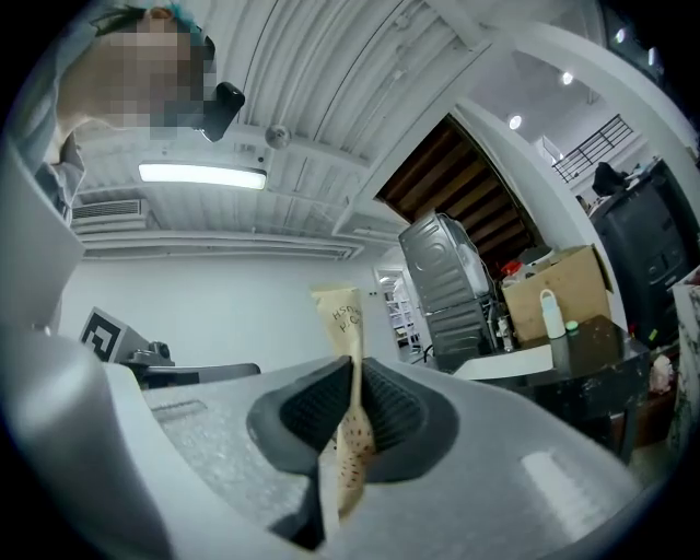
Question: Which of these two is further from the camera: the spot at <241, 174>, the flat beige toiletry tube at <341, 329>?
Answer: spot at <241, 174>

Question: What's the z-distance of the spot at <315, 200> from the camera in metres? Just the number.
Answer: 1.84

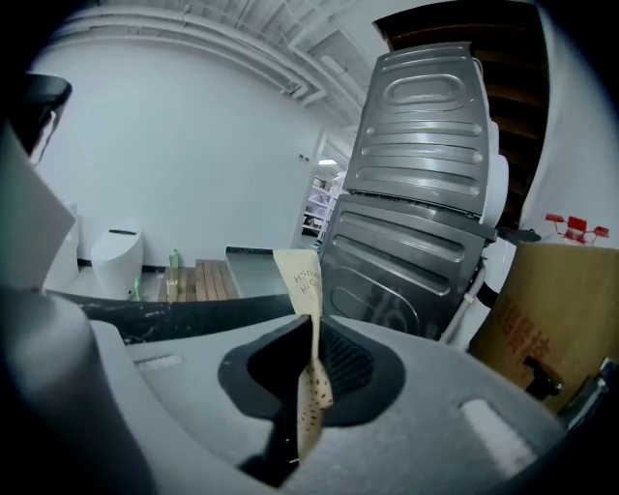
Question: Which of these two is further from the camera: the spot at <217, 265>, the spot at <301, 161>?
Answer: spot at <301, 161>

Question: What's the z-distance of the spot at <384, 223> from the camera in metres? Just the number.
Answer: 0.42

